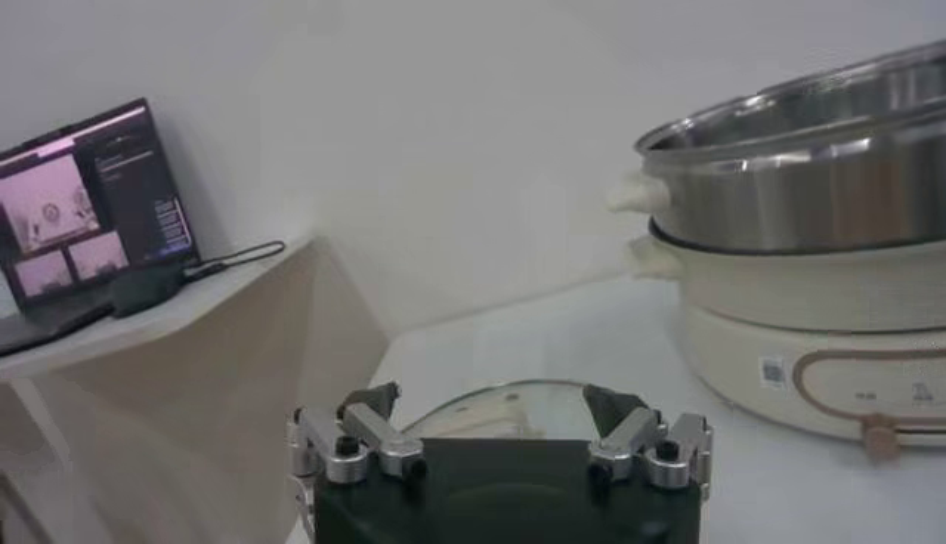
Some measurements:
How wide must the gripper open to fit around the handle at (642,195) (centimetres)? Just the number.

4.5

